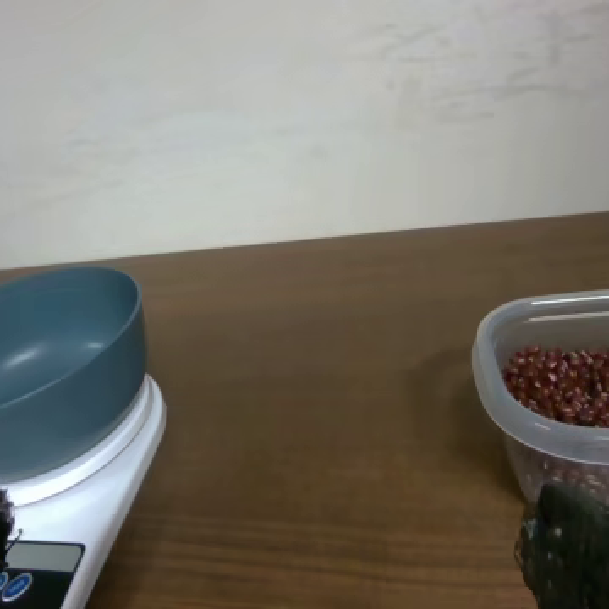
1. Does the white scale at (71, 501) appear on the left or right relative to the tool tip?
Left
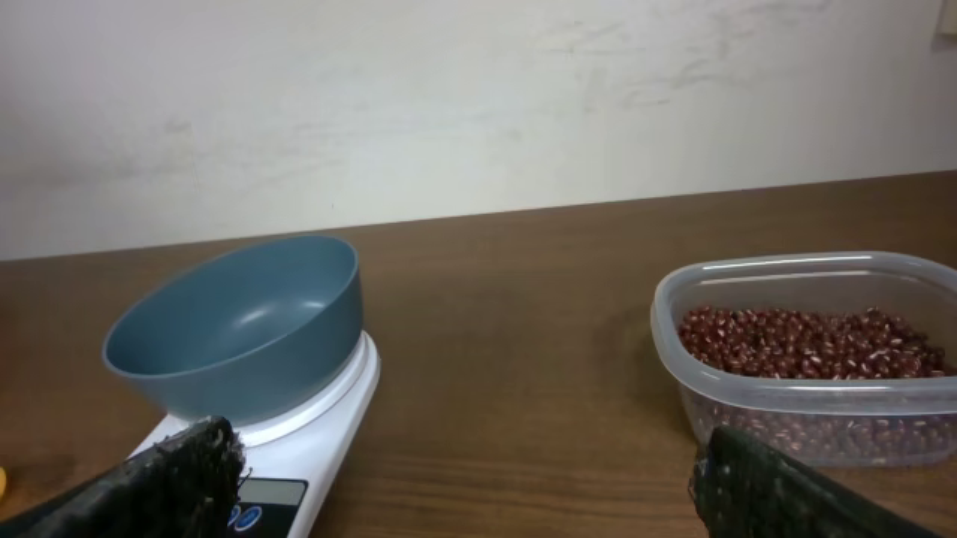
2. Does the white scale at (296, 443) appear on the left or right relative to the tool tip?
Left
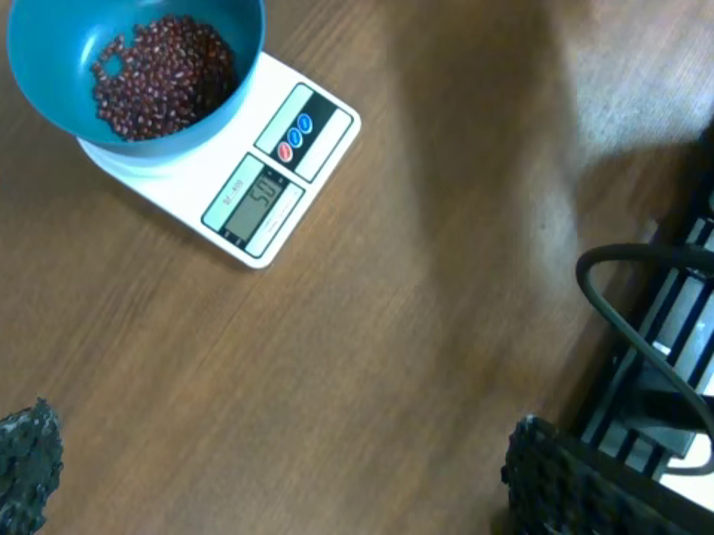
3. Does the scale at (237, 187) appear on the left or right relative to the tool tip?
Left
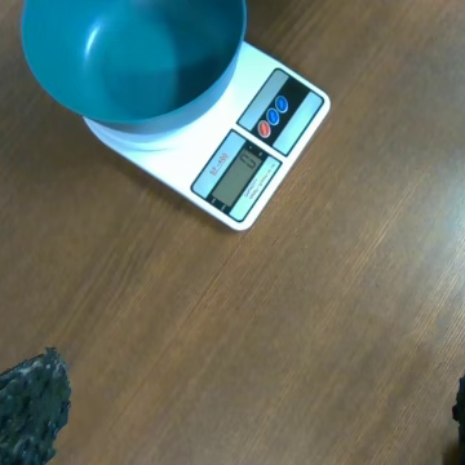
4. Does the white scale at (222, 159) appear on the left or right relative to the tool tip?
Left
